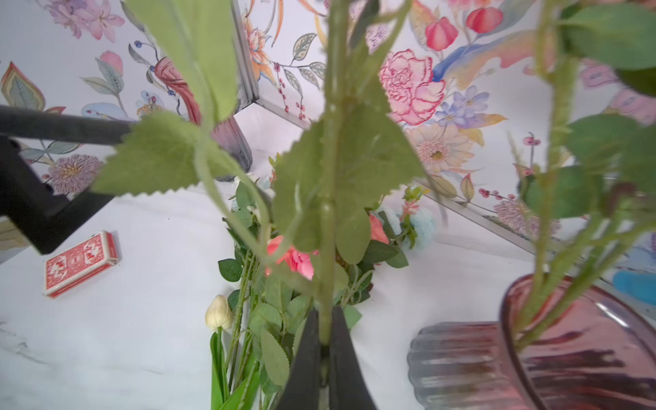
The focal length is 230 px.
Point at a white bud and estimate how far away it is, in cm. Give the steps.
Pixel: (217, 315)
Opposite edges: (206, 312), (231, 311)
Size in the image = √((231 - 206)² + (312 - 311)²) = 25 px
Actual size ≈ 3.4 cm
Distance = focal length × actual size / size in the image = 230 × 3.4 / 25 = 31.3 cm
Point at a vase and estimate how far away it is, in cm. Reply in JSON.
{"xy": [588, 365], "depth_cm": 16.0}
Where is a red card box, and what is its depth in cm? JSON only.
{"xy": [92, 257], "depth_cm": 38.6}
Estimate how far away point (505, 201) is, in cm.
41.3
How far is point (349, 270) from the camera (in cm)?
28.6
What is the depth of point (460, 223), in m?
0.43
